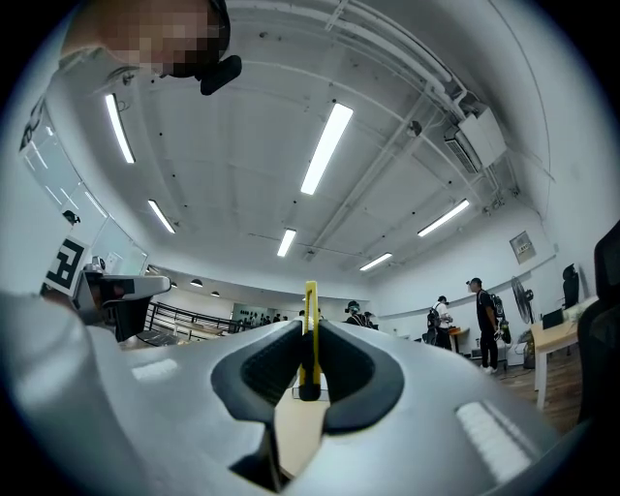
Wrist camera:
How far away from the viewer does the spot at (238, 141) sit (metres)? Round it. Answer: ~2.11 m
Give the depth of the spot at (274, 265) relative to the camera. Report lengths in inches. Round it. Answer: ~193 in
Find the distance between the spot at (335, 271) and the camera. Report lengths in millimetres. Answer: ~5676 mm
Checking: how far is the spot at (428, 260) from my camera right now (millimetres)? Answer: ~3734 mm
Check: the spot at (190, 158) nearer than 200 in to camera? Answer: yes
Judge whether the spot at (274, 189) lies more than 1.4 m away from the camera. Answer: yes
